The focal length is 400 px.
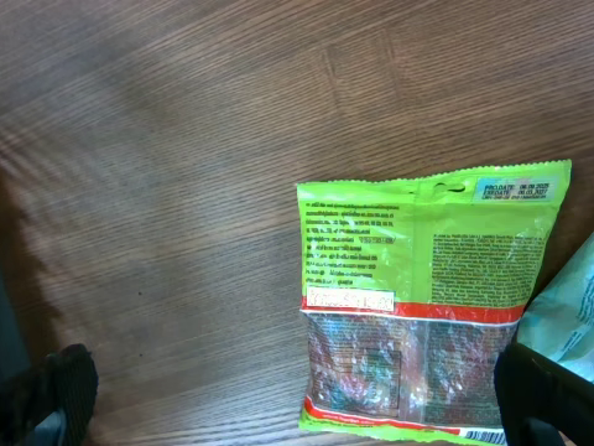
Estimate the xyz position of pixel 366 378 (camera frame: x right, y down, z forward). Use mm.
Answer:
(41, 91, 233)

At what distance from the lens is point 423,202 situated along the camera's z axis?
21.7 centimetres

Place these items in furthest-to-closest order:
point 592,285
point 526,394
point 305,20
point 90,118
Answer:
point 90,118 → point 305,20 → point 592,285 → point 526,394

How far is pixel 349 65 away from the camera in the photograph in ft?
0.784

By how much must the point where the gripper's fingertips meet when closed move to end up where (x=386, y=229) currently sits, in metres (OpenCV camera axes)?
(0.050, -0.030, 0.125)

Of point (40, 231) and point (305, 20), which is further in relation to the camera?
point (40, 231)

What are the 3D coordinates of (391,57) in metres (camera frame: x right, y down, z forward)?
(0.056, -0.097, 0.235)

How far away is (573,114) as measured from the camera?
22.6 centimetres

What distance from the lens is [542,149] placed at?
0.231 meters

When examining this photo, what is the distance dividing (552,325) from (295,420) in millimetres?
171

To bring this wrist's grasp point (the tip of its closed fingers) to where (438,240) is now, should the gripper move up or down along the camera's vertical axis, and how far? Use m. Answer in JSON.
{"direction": "up", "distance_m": 0.024}

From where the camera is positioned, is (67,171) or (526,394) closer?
(526,394)

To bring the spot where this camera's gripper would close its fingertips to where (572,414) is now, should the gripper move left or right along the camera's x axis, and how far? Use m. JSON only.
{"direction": "right", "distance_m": 0.048}

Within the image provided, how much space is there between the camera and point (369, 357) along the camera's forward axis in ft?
0.758

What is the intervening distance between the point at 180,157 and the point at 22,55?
0.127 m

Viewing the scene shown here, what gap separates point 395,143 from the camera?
0.241 meters

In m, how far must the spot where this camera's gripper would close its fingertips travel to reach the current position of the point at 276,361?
0.183

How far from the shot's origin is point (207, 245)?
26.5 cm

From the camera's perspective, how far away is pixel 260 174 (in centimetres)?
25.4

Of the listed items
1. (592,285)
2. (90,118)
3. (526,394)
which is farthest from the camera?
(90,118)

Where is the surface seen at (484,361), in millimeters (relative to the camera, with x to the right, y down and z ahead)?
(104, 77, 221)

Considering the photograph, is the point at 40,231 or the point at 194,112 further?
the point at 40,231

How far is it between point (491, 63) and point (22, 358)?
0.362 meters

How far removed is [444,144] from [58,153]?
25.1cm

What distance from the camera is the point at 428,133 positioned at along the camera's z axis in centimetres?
23.8

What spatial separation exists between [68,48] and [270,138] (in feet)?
0.479

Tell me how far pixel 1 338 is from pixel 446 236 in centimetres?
29.2
